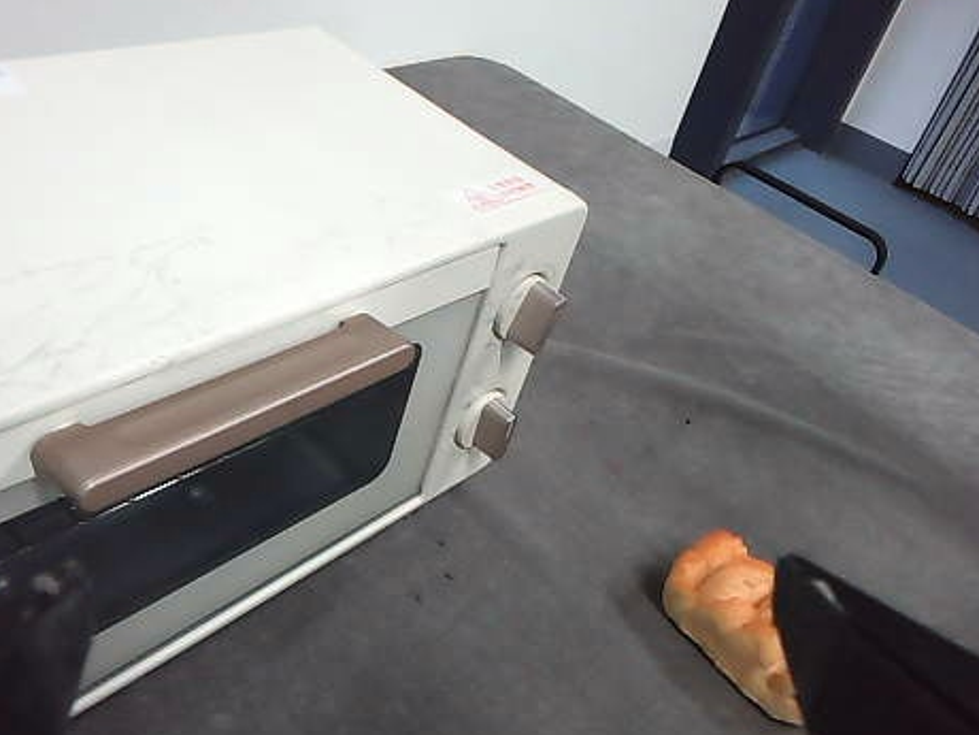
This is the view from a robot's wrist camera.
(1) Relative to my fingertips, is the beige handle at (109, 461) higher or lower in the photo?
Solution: Higher.
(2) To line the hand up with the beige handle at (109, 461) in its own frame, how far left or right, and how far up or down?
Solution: Left 95 millimetres, down 55 millimetres.
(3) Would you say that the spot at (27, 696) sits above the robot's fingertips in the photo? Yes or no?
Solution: No.
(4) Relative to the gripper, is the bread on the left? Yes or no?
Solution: No.
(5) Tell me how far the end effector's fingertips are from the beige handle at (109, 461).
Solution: 183 millimetres.
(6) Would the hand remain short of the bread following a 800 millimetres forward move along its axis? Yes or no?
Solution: No.
